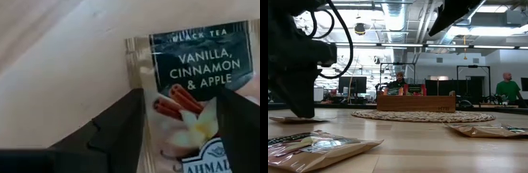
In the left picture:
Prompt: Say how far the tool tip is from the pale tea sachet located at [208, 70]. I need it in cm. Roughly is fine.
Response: 2 centimeters

